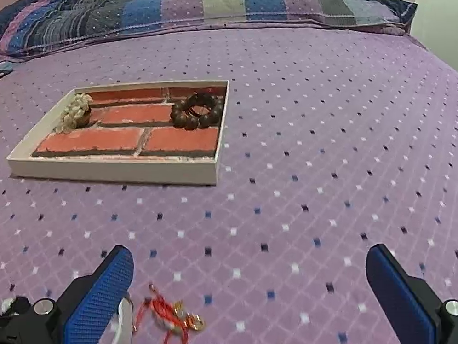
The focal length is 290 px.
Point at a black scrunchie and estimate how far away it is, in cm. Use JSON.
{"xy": [184, 117], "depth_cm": 43.1}
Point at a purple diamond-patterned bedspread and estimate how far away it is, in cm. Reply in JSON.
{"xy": [355, 142], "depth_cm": 41.3}
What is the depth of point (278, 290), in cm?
23.0
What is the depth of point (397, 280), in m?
0.083
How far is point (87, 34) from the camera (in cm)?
92.8
